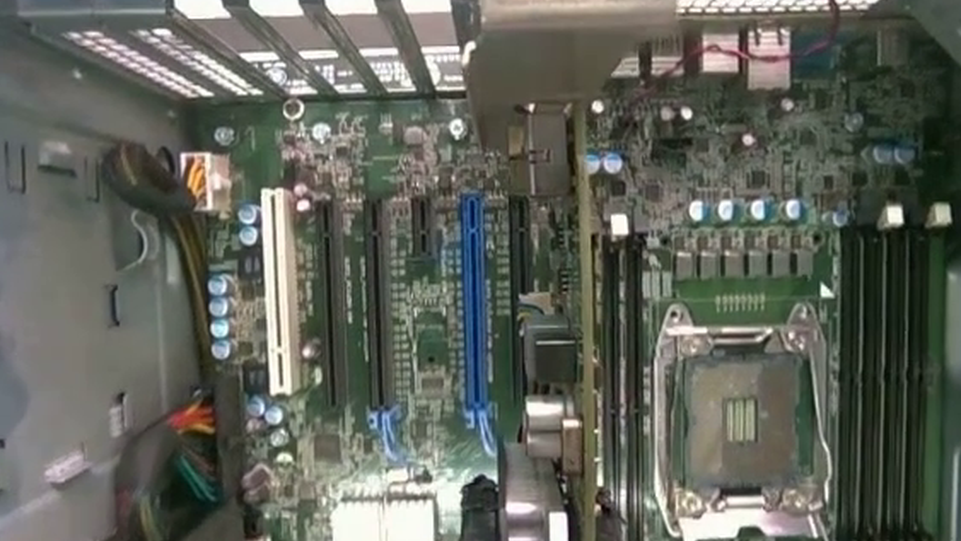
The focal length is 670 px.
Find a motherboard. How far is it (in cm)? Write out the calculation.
Pixel: (386, 261)
Opposite edges: (212, 329), (939, 329)
Apparent size = 939 - 212 = 727 px
Physical size ≈ 31.6 cm
Depth = focal length * physical size / apparent size = 670 * 31.6 / 727 = 29.1 cm
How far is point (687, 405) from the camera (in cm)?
29.2
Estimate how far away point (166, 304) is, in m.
0.270
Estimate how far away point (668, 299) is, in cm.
29.1
